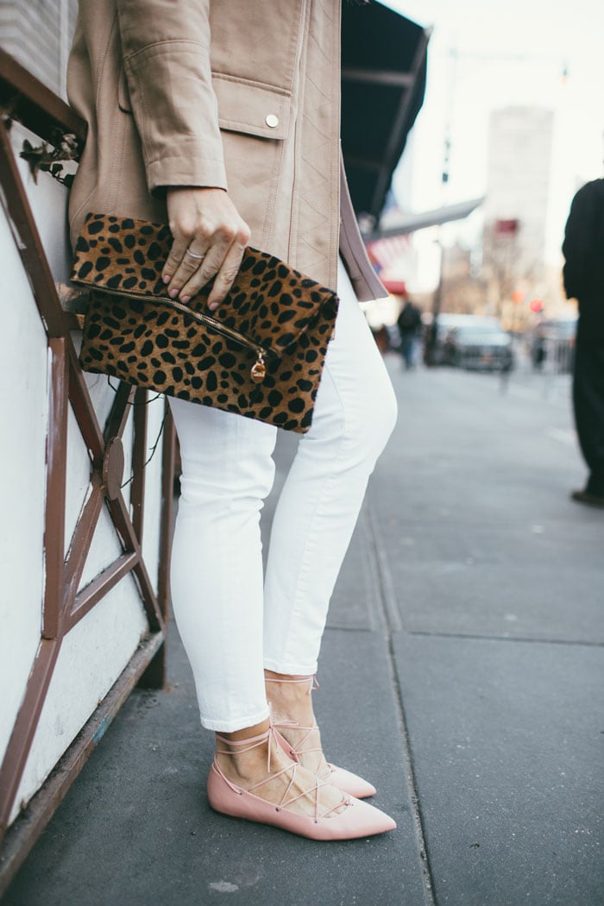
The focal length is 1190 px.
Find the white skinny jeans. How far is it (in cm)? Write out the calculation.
Pixel: (299, 526)
Edges: (202, 722), (347, 276)
Span in pixels = √((347 − 202)² + (722 − 276)²) = 469 px
Real span ≈ 58.8 cm
Distance from the camera = focal length × real span ÷ span in pixels = 1190 × 58.8 ÷ 469 = 149.2 cm
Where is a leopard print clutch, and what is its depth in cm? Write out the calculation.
Pixel: (198, 338)
Edges: (72, 274), (321, 373)
Span in pixels = √((321 − 72)² + (373 − 274)²) = 268 px
Real span ≈ 30.0 cm
Distance from the camera = focal length × real span ÷ span in pixels = 1190 × 30.0 ÷ 268 = 133.2 cm
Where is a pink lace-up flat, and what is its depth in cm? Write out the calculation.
Pixel: (281, 812)
Edges: (209, 774), (392, 830)
Span in pixels = √((392 − 209)² + (830 − 774)²) = 191 px
Real span ≈ 24.2 cm
Distance from the camera = focal length × real span ÷ span in pixels = 1190 × 24.2 ÷ 191 = 150.8 cm
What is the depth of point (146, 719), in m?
1.792
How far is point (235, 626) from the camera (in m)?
1.463
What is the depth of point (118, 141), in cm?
136.9
